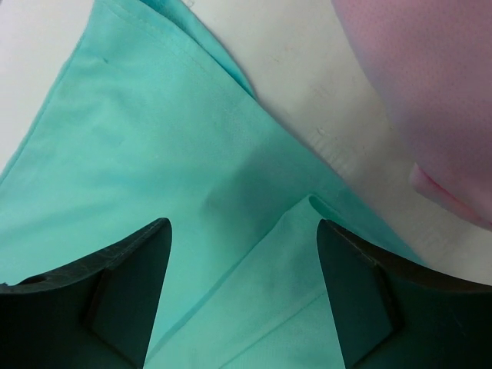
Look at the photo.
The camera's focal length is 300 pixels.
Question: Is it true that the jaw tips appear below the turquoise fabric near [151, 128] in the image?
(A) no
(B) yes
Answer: B

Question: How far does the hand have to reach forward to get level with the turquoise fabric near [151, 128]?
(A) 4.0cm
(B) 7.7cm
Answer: B

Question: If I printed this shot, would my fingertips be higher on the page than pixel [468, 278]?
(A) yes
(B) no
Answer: A

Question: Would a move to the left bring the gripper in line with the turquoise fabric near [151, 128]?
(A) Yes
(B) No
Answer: A

